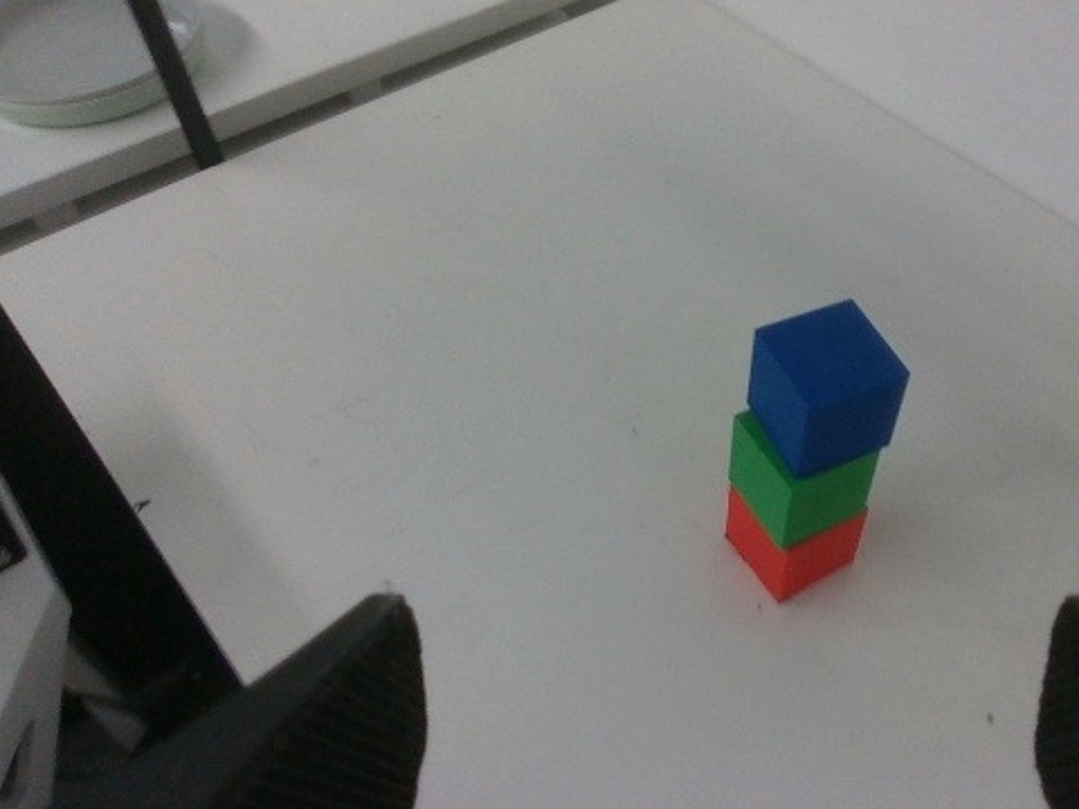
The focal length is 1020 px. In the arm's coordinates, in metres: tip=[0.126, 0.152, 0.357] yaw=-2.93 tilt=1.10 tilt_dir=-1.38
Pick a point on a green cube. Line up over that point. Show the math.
Green cube: pixel (799, 504)
Where the gripper would land: below the image
Error right in the image: about 0.061 m
Error up in the image: about 0.225 m
Image right, in the arm's axes = (cos(yaw), sin(yaw)) = (cos(-2.93), sin(-2.93)) = (-0.978, -0.210)
Image up, in the arm's axes = (-sin(yaw), cos(yaw)) = (0.210, -0.978)
Move = error right * image right + error up * image up = 0.061 * (-0.978, -0.210) + 0.225 * (0.210, -0.978) = (-0.012, -0.233) m
New position = tip + move = (0.126, 0.152) + (-0.012, -0.233) = (0.114, -0.081) m
Distance to move = sqrt((-0.012)^2 + (-0.233)^2) = 0.233 m
Lined up before moving (within 0.02 m)? 0.233 >= 0.02, so no
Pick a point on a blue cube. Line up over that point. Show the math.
Blue cube: pixel (828, 371)
Where the gripper would land: below the image
Error right in the image: about 0.064 m
Error up in the image: about 0.240 m
Image right, in the arm's axes = (cos(yaw), sin(yaw)) = (cos(-2.93), sin(-2.93)) = (-0.978, -0.210)
Image up, in the arm's axes = (-sin(yaw), cos(yaw)) = (0.210, -0.978)
Move = error right * image right + error up * image up = 0.064 * (-0.978, -0.210) + 0.240 * (0.210, -0.978) = (-0.012, -0.248) m
New position = tip + move = (0.126, 0.152) + (-0.012, -0.248) = (0.114, -0.096) m
Distance to move = sqrt((-0.012)^2 + (-0.248)^2) = 0.248 m
Lined up before moving (within 0.02 m)? 0.248 >= 0.02, so no
